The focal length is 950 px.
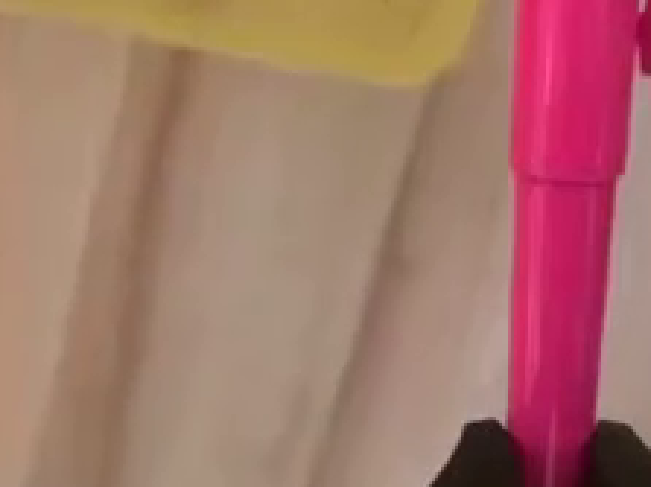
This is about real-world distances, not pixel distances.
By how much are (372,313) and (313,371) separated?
0.095ft

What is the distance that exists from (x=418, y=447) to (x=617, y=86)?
0.836 ft

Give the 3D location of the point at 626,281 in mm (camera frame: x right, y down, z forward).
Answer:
(103, 13, 312)

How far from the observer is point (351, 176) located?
0.314 m

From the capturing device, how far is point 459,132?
0.309 meters

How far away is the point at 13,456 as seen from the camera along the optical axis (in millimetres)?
341

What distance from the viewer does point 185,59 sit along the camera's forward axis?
31.2 centimetres

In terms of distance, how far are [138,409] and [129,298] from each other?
0.128 ft

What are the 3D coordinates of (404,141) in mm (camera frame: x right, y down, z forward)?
(27, -33, 310)

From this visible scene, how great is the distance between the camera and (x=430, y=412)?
0.326 meters

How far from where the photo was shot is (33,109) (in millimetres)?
319

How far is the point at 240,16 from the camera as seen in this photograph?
1.010ft

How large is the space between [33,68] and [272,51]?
0.089 m

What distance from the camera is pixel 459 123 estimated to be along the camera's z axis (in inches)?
12.12

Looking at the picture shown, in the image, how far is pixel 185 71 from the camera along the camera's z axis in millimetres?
313

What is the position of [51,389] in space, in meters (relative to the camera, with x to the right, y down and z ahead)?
(-0.092, 0.050, 0.335)
